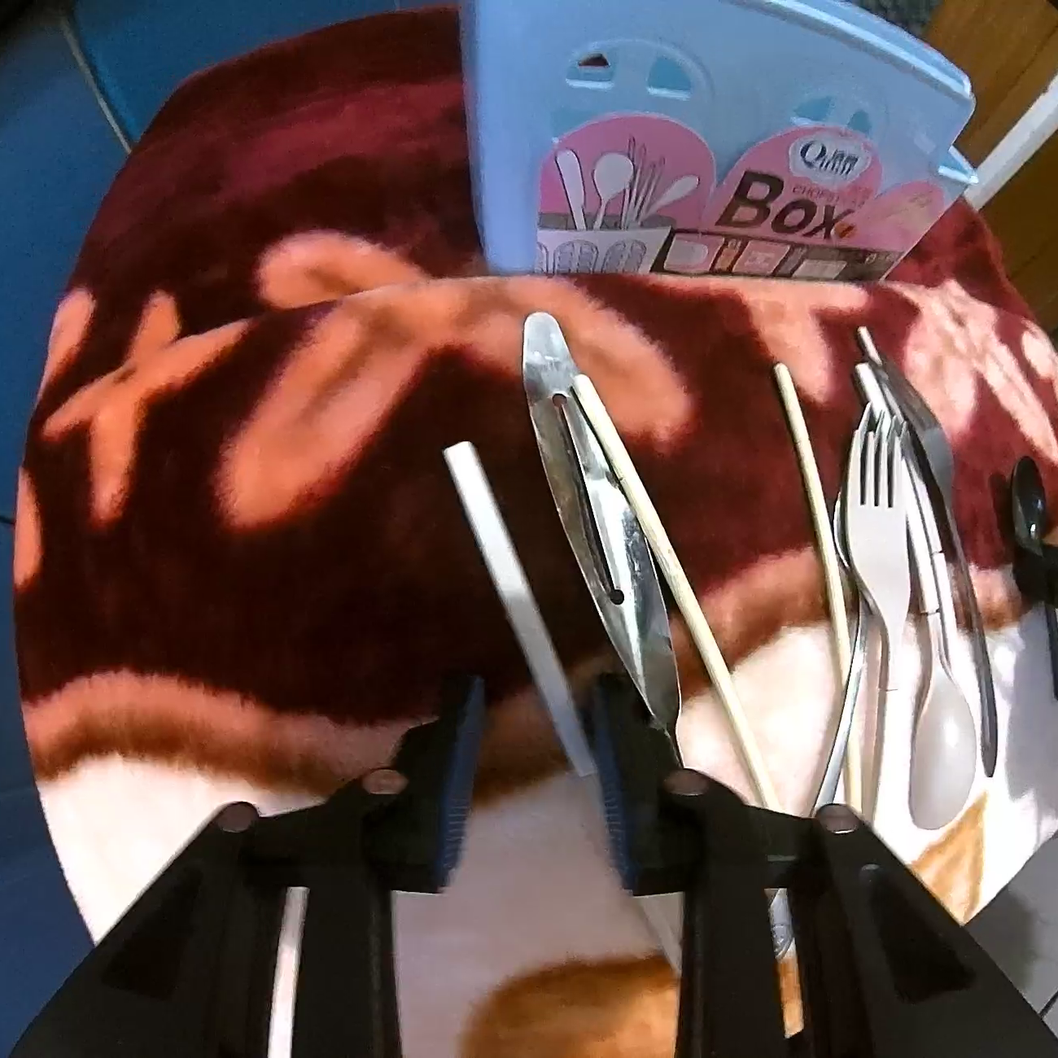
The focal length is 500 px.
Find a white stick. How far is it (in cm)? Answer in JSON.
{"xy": [464, 465], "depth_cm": 12.4}
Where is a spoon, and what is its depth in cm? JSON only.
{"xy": [614, 170], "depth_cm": 10.5}
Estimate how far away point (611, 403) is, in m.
0.134
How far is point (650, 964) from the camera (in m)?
0.109
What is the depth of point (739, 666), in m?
0.127
